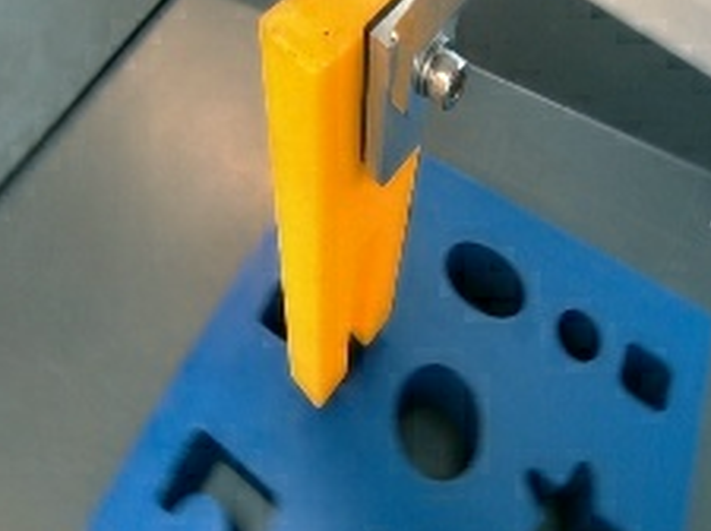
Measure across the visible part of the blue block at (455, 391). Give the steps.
Real size ≈ 26.3 cm
Edge pixels: (169, 391), (703, 391)
Size in the image = 703 - 169 = 534 px
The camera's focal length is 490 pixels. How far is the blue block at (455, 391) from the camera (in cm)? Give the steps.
Depth = focal length · real size / size in the image = 490 · 26.3 / 534 = 24.1 cm
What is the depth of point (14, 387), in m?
0.31
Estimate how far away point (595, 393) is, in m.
0.24
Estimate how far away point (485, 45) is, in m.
0.40
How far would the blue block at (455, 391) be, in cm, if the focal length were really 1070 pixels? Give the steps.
Depth = focal length · real size / size in the image = 1070 · 26.3 / 534 = 52.7 cm
